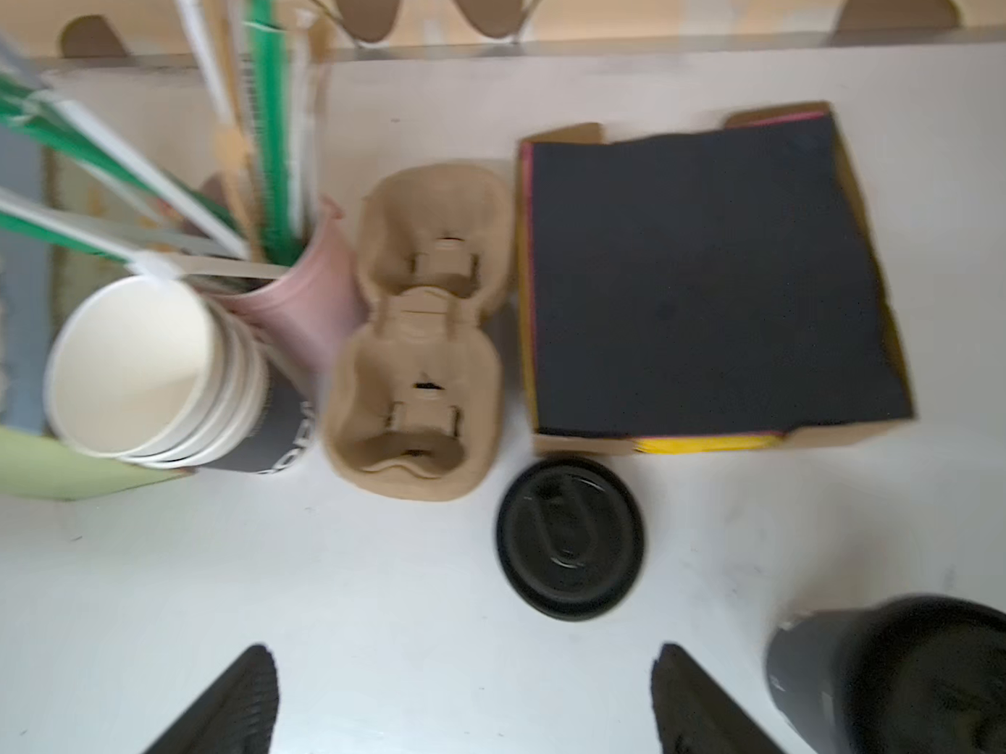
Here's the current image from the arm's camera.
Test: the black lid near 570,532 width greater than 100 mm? no
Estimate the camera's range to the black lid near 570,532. 283 mm
